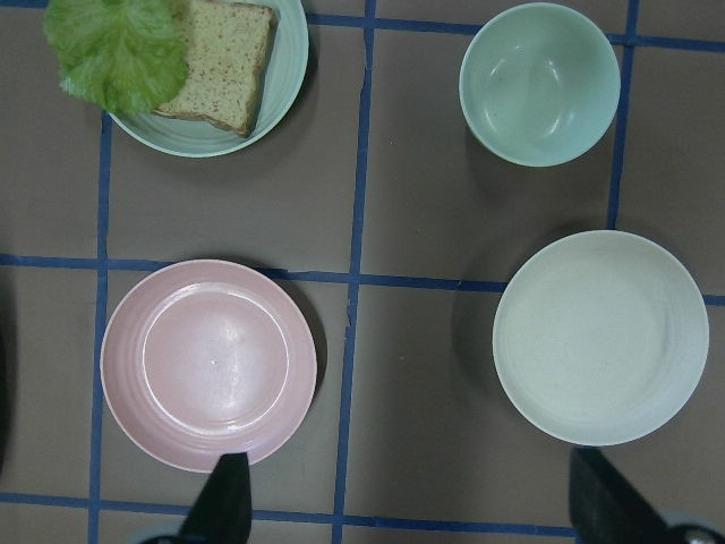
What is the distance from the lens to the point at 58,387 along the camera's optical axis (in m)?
0.51

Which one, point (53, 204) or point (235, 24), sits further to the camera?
point (53, 204)

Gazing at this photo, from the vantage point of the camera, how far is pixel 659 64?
1.619 feet

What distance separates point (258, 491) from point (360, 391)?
0.14 meters

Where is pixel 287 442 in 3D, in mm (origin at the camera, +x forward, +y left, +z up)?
(517, 77, -166)

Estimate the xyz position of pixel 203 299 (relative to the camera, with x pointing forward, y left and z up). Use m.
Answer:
(0.504, 0.155, -0.025)

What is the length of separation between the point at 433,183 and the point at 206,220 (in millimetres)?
219

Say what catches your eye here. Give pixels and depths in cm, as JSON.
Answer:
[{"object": "cream plate", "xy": [600, 337], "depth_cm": 50.0}, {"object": "pink plate", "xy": [207, 363], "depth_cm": 50.9}]

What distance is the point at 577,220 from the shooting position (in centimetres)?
50.2

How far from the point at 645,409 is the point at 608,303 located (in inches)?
4.15

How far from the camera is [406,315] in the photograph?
0.51 metres

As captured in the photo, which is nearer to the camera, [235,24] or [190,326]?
[235,24]

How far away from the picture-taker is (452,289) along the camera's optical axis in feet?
1.66

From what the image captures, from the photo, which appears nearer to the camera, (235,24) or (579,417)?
(235,24)

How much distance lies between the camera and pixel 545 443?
515 millimetres

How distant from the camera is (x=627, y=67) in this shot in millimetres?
494

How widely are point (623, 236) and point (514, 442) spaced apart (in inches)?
8.69

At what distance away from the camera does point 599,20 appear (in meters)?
0.49
